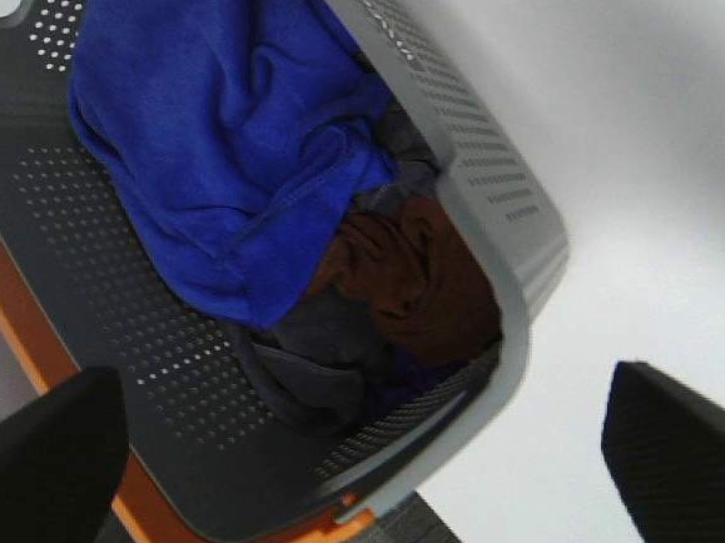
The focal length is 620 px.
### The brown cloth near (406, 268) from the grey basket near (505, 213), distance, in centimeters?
Around 12.2 centimeters, point to point.

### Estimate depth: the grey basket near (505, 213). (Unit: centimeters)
Somewhere near 28.6 centimeters.

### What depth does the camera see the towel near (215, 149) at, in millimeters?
Depth: 413 millimeters.

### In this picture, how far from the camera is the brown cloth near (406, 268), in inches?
It's roughly 15.7 inches from the lens.

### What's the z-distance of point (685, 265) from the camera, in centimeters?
36.5 centimeters or so.

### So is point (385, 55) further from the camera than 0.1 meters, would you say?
yes

